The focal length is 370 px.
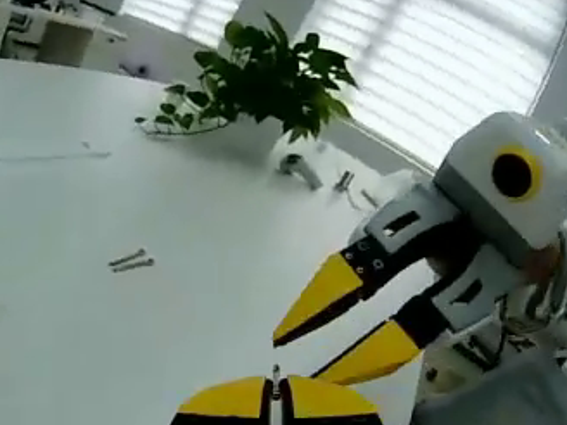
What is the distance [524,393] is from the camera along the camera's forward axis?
0.866ft

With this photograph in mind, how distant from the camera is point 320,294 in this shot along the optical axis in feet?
0.522

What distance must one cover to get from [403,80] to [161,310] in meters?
2.463

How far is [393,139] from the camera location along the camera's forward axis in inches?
95.37

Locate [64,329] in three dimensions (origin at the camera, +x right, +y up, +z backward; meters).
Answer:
(-0.172, -0.092, -0.242)

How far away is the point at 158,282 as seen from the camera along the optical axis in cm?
35.4

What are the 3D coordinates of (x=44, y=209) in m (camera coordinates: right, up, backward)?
(-0.268, 0.004, -0.349)

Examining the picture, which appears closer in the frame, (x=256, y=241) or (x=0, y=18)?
(x=256, y=241)

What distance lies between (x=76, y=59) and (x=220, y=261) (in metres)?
3.145

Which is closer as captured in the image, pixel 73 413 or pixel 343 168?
pixel 73 413

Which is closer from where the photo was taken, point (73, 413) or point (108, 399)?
point (73, 413)

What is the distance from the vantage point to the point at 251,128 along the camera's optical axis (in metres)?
0.905

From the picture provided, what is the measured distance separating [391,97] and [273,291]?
2.285 metres

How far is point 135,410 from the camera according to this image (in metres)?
0.215

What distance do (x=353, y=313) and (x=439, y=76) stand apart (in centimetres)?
228.5

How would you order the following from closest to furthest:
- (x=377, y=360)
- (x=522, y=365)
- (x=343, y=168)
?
(x=377, y=360), (x=522, y=365), (x=343, y=168)

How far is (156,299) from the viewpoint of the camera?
0.330 meters

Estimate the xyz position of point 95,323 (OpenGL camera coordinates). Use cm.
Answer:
(-15.4, -9.2, -26.5)

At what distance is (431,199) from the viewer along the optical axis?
0.198 meters

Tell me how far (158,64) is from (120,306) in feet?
11.435

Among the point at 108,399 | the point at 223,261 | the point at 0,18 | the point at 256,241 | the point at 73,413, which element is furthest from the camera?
the point at 0,18

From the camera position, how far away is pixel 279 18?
8.790 ft

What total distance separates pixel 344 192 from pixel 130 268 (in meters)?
0.856
